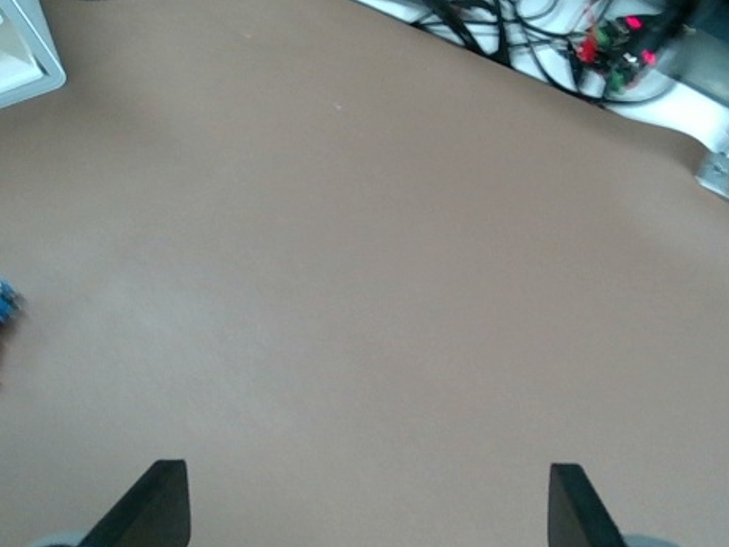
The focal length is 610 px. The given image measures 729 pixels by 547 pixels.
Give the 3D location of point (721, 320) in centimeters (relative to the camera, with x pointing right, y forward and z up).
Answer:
(27.7, 45.6, -3.6)

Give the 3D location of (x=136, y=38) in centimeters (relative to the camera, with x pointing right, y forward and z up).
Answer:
(-23.4, 64.4, 24.3)

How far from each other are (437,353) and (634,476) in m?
0.16

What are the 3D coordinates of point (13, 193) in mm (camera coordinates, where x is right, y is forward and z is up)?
(-312, 564, 71)

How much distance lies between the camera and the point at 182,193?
0.55 meters

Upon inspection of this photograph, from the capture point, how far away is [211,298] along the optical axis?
0.50 m

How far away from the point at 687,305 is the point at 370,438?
0.27 m

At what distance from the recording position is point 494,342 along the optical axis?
0.46 meters

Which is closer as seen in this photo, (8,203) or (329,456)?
(329,456)

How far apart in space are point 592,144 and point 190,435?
415mm

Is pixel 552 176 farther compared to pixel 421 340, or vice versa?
pixel 552 176

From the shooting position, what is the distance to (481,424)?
436 mm

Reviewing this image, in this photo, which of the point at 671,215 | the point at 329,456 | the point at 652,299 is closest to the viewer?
the point at 329,456

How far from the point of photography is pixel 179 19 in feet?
2.14

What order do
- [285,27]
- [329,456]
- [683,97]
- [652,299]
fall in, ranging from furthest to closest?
[285,27], [683,97], [652,299], [329,456]

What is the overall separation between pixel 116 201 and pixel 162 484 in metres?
0.46

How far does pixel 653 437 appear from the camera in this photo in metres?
0.42

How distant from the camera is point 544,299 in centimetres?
47.6

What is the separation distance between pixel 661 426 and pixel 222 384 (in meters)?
0.32

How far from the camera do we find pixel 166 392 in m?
0.47

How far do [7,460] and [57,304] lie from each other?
0.402 ft

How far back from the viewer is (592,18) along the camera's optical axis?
0.60 m

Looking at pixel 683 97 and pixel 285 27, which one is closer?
pixel 683 97
